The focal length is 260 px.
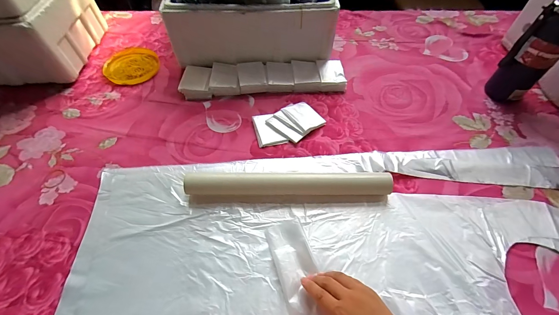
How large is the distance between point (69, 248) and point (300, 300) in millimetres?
379

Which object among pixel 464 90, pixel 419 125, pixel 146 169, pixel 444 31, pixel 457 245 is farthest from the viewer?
pixel 444 31

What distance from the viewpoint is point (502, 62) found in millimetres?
554

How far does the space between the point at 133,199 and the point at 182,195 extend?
0.285 feet

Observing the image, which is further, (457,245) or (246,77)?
(246,77)

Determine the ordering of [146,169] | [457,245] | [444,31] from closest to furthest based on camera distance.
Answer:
[457,245] → [146,169] → [444,31]

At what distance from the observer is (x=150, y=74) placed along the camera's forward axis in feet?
2.148

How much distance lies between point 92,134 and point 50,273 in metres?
0.280

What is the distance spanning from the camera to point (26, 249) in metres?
0.411

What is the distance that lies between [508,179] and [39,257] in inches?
32.10

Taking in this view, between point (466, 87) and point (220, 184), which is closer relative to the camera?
point (220, 184)

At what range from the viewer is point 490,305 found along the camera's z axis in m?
0.359

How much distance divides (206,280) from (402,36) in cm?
80.6

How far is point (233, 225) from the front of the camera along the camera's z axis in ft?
1.426

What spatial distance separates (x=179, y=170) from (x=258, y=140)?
0.164 metres

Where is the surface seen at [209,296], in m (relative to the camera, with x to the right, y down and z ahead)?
(-0.102, 0.202, 0.373)

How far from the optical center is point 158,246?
0.410 m

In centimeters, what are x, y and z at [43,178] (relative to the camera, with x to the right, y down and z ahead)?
(-44.9, 4.0, 48.9)

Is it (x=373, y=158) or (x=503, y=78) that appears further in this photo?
(x=503, y=78)

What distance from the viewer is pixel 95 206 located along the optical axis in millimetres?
455

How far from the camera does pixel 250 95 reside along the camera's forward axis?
2.030 ft

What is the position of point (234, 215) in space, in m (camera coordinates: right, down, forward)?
(-0.077, 0.100, 0.443)

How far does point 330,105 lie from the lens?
0.599 metres
